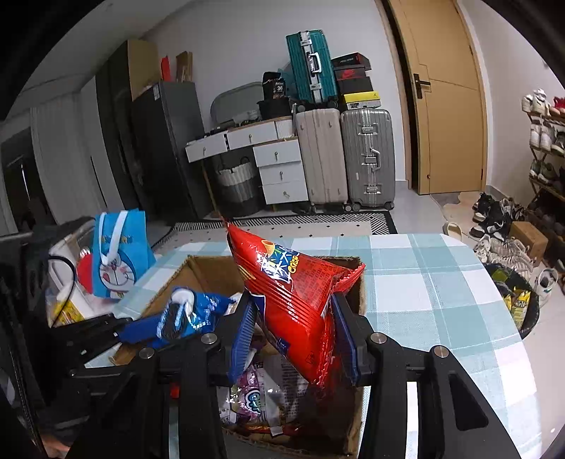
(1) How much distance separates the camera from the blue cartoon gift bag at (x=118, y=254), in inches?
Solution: ~19.0 in
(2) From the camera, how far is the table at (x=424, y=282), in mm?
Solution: ~295 mm
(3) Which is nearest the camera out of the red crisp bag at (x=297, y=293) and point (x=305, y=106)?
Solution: the red crisp bag at (x=297, y=293)
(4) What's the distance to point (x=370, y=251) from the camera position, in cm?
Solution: ~39.3 cm
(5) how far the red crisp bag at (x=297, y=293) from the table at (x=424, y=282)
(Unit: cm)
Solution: ~27.7 cm
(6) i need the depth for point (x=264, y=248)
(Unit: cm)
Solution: ~12.3 cm
